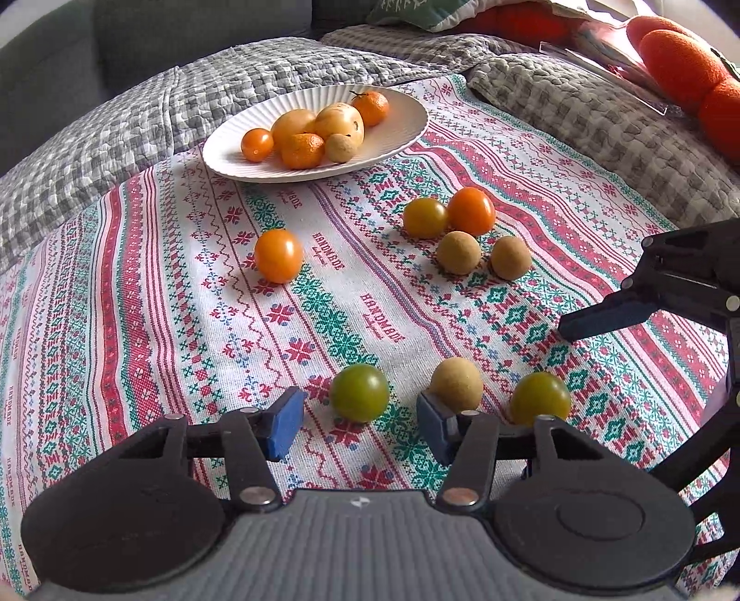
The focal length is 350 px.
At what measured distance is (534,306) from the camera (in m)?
0.188

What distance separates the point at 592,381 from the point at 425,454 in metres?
0.101

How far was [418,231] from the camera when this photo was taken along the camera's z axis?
22.6 cm

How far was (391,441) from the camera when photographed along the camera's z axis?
0.513 ft

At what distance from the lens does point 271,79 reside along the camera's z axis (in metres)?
0.369

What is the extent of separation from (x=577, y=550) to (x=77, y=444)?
252 mm

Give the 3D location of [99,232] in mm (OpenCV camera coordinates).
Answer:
(-277, -90, 282)

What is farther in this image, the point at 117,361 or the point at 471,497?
the point at 117,361

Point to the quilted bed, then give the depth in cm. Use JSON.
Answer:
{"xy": [138, 111], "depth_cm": 34.0}

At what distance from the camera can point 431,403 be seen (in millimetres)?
127

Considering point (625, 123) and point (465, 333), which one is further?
point (625, 123)

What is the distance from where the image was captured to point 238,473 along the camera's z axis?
6.9 centimetres

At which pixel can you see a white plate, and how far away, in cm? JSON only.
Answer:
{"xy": [407, 125], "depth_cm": 28.2}

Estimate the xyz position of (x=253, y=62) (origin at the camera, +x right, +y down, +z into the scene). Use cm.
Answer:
(-17.4, -41.5, 42.9)

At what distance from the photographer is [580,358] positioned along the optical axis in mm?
164

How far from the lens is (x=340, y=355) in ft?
0.617

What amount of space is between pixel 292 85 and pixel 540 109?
0.323 metres

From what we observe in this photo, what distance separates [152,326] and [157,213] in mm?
147

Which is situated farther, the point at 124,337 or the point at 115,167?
the point at 115,167

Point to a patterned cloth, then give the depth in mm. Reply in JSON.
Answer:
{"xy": [323, 296], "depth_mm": 211}
